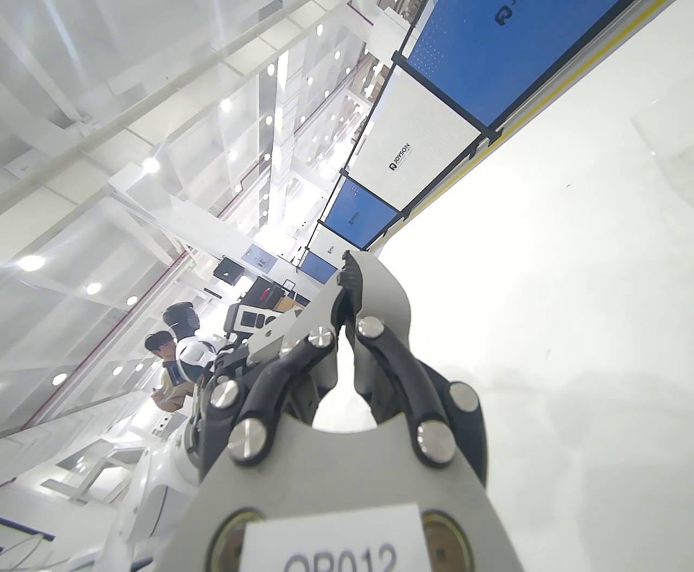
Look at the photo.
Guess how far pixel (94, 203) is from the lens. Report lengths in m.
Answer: About 5.052 m
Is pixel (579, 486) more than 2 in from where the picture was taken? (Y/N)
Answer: Y
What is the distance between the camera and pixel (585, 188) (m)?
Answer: About 0.225 m
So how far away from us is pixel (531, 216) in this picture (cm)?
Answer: About 26.7 cm
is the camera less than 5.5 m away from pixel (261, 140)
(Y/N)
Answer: N
